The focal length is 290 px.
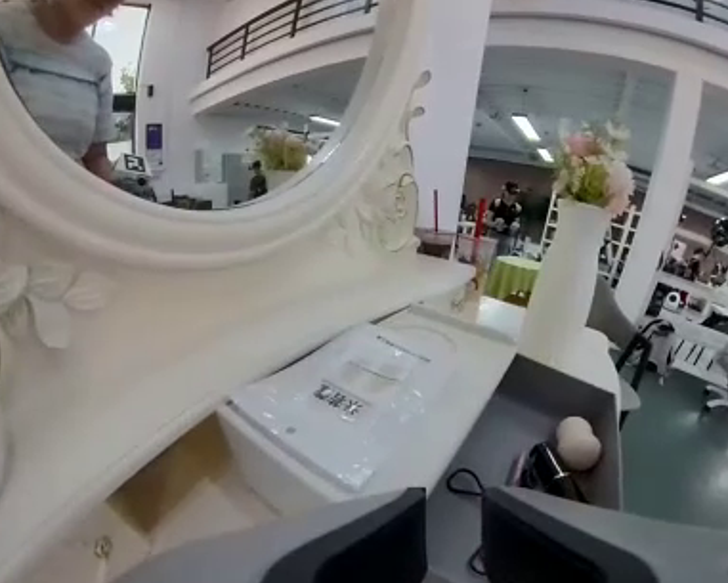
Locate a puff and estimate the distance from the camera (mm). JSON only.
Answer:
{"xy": [578, 440], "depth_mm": 181}

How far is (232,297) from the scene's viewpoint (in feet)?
1.016

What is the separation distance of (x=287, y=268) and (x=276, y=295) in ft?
0.113

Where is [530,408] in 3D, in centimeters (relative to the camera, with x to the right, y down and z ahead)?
(18.0, 12.8, 26.4)

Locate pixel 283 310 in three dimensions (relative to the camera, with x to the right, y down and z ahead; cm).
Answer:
(-8.6, 1.9, 32.1)

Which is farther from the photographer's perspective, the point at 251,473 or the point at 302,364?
the point at 302,364

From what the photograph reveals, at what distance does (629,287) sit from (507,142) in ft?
11.212

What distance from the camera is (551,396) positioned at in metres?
0.250

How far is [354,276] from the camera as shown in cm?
44.2

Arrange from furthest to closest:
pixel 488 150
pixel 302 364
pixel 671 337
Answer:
1. pixel 488 150
2. pixel 671 337
3. pixel 302 364

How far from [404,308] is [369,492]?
24.3 cm

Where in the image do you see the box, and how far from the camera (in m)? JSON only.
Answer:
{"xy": [507, 440], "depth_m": 0.227}

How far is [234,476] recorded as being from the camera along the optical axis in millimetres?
217

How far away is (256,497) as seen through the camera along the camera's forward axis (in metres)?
0.198

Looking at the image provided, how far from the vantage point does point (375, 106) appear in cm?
40.4

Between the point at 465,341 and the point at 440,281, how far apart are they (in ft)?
0.551

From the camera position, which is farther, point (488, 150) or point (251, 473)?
point (488, 150)

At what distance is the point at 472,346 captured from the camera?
0.274 meters

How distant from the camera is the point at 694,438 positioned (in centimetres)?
83.3
